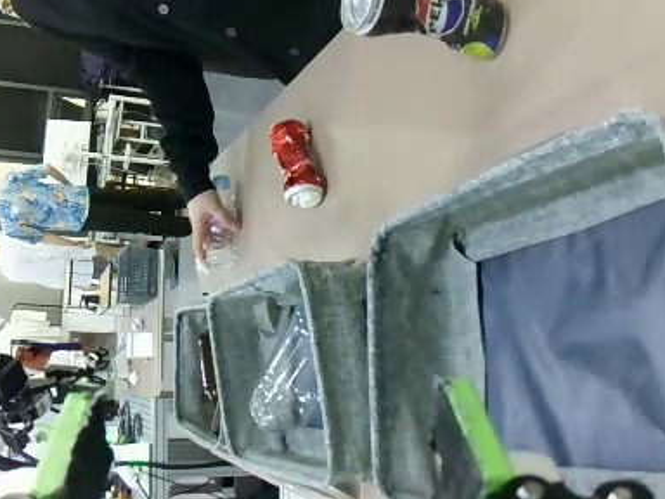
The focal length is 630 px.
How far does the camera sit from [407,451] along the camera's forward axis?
474 mm

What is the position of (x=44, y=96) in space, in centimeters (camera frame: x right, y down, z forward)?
(-266.1, -142.3, 522.7)

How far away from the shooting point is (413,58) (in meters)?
0.613

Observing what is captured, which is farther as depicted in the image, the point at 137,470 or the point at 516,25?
the point at 137,470

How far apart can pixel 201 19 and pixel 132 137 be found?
485.1 cm

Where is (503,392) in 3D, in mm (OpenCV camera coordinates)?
(133, 110, 462)

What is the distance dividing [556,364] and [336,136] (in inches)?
17.28

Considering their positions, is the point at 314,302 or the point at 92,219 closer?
the point at 314,302

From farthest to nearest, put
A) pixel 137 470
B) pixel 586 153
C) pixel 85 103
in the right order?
pixel 85 103
pixel 137 470
pixel 586 153

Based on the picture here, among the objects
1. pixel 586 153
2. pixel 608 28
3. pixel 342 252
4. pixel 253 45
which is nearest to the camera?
pixel 586 153

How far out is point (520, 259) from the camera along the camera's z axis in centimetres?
45.6

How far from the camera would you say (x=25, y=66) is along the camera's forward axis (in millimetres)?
5133

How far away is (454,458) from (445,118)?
0.469 meters

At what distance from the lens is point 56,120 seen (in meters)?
5.238

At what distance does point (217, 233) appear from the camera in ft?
3.486

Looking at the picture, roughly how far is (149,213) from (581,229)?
486.8 cm

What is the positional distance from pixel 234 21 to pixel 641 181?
61.0cm

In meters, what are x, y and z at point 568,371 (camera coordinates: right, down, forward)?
(0.164, 0.084, 0.405)

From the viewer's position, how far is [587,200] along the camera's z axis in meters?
0.393

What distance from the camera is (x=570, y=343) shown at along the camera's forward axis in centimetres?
40.6

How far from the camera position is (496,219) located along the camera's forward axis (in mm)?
469

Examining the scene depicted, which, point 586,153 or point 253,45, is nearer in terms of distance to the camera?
point 586,153

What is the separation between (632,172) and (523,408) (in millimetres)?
190
